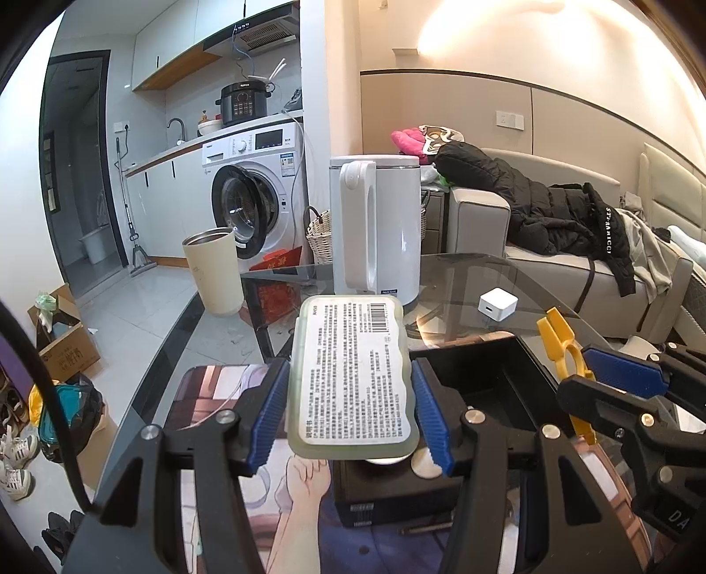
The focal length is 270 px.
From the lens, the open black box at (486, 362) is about 226 mm away.
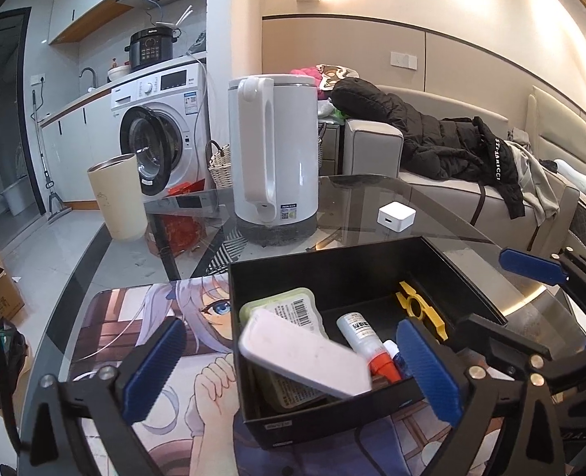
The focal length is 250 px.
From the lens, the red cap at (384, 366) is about 161 mm away.
